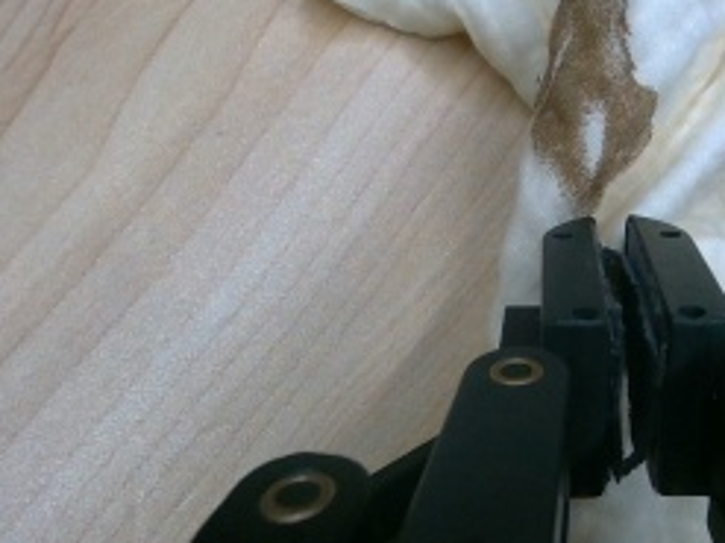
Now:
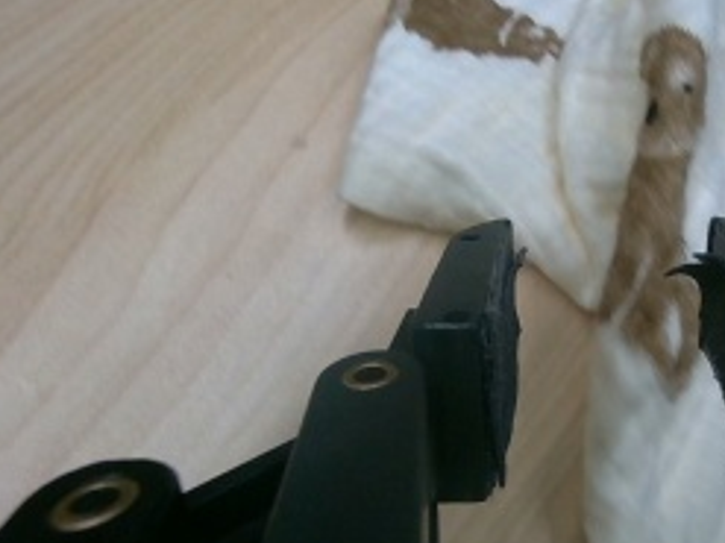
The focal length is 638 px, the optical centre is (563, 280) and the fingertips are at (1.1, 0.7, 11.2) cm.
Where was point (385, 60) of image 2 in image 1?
out of view
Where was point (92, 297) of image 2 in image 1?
[53, 153]
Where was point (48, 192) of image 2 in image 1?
out of view
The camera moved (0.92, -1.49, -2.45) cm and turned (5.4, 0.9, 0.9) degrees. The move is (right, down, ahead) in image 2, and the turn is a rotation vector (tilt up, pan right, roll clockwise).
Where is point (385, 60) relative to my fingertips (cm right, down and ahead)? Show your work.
Match in image 1: out of view, so can't triangulate
Depth ≈ 16.9 cm
Right of the camera = (x − centre x) × depth ÷ focal length = (385 − 563) × 16.9 ÷ 638 = -4.7 cm
Down from the camera = (y − centre y) × depth ÷ focal length = (60 − 280) × 16.9 ÷ 638 = -5.8 cm
Offset = (right, down, depth) − fingertips = (-4.7, -5.8, 16.9) − (1.1, 0.7, 11.2) = (-5.8, -6.5, 5.7) cm
Between the fingers? no
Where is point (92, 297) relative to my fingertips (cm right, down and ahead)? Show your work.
Match in image 1: (53, 153)
Lens distortion: small
With the camera's turn undone = (53, 153) rotated by (-5.4, -0.9, -0.9) degrees = (42, 221)
Disparity in y = 221 − 297 = -76 px
Pixels from centre = 221 − 280 = -59 px
Depth = (focal length × move down − pixels from centre × move ahead) ÷ disparity = (638 × (-1.49) − (-59) × (-2.45)) ÷ (-76) = (-950.62 − 144.55) ÷ (-76) = -1095.17 ÷ (-76) = 14.4 cm
Right of the camera = (x − centre x) × depth ÷ focal length = (92 − 563) × 14.4 ÷ 638 = -10.6 cm
Down from the camera = (y − centre y) × depth ÷ focal length = (297 − 280) × 14.4 ÷ 638 = 0.4 cm
Offset = (right, down, depth) − fingertips = (-10.6, 0.4, 14.4) − (1.1, 0.7, 11.2) = (-11.7, -0.3, 3.2) cm
Between the fingers? no
